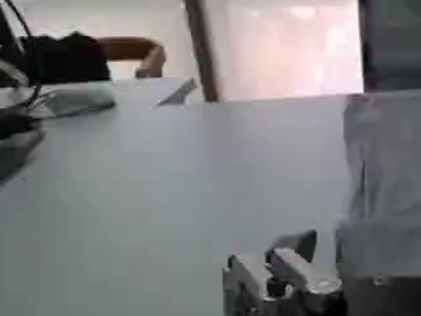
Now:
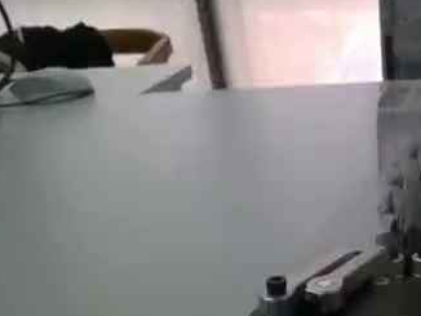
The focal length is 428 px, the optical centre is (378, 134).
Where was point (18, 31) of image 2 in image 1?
[17, 40]
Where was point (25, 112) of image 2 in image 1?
[62, 125]
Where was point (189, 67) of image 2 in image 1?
[192, 81]
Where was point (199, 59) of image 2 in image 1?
[191, 66]
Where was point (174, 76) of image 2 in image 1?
[181, 89]
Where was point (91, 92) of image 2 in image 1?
[113, 105]
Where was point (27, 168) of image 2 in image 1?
[83, 170]
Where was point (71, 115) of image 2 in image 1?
[102, 126]
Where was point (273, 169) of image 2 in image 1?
[273, 167]
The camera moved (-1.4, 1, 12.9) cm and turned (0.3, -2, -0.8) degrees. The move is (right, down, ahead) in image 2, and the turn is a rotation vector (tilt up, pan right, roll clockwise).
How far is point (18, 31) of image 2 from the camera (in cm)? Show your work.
In image 1: (17, 40)
Lens distortion: too large to triangulate
Depth ≈ 140.5 cm
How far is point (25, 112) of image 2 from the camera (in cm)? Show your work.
In image 1: (62, 125)
Lens distortion: too large to triangulate
Depth ≈ 54.0 cm
